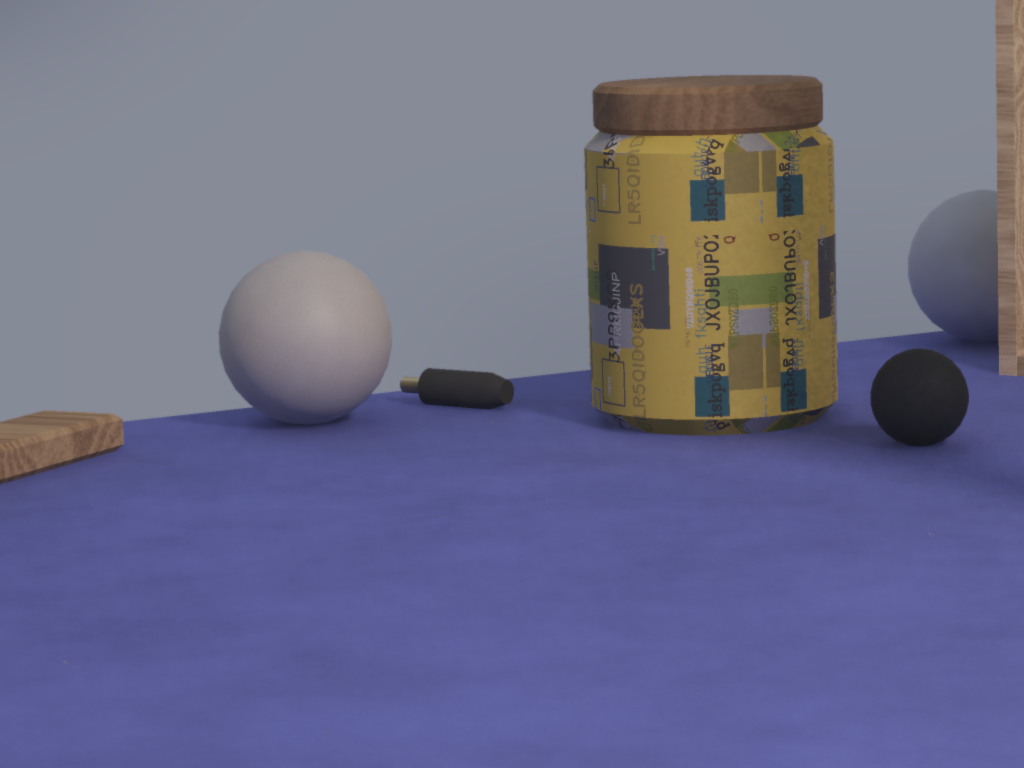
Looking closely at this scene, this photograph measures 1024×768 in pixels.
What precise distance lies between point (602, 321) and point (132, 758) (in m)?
0.40

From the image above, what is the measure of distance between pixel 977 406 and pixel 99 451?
0.28 m

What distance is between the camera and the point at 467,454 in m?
0.97

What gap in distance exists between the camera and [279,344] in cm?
100.8

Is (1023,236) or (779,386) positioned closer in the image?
(779,386)

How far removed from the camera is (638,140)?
38.68 inches

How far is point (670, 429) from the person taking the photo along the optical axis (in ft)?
3.25

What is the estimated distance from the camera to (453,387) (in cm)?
105.7

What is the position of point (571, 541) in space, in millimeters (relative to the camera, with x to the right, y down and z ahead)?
(16, 41, 829)

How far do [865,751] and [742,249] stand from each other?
1.247ft

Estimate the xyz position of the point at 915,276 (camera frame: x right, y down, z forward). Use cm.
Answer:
(14.9, -4.0, 117.0)

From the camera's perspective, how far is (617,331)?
39.15 inches

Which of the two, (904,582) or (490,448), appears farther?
(490,448)

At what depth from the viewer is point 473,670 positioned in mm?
689

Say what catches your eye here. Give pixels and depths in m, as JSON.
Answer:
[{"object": "plug", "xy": [460, 388], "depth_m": 1.056}]

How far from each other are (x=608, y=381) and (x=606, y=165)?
0.225 ft

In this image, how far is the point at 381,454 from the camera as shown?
0.97 m

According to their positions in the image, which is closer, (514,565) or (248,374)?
(514,565)
